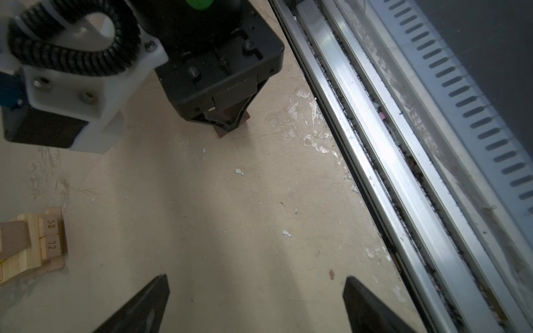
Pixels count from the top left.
The straight-line distance between the gripper tips and the tan cube near (50, 243) is 11.1 inches.
